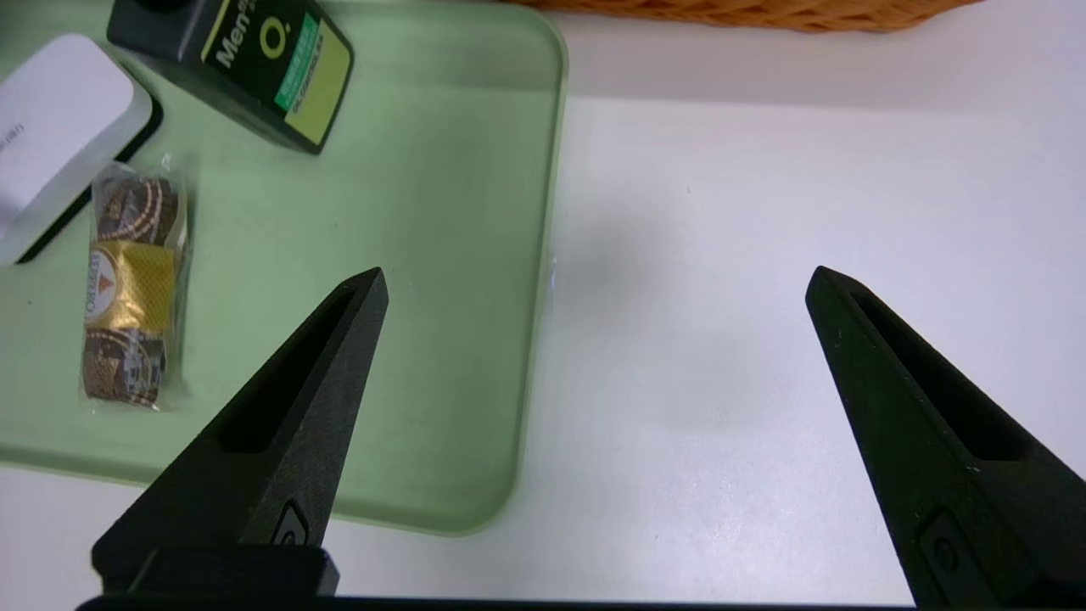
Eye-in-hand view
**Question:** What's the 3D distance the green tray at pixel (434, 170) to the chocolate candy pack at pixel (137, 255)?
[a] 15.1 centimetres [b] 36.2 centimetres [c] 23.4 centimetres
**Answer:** [a] 15.1 centimetres

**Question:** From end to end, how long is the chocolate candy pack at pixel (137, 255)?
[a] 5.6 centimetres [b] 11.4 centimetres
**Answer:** [b] 11.4 centimetres

